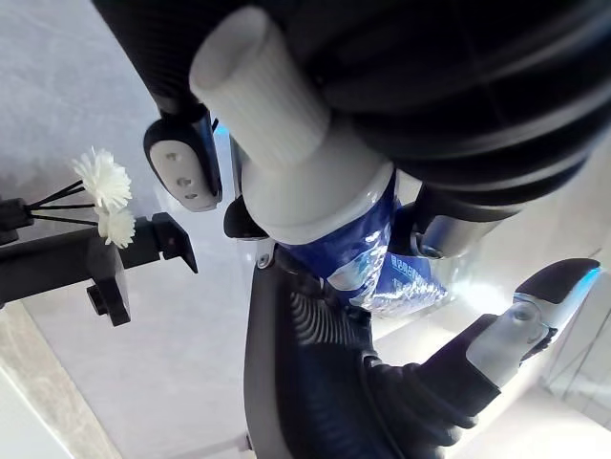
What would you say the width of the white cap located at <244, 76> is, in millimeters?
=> approx. 19mm
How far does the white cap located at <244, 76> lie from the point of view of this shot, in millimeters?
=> approx. 51mm
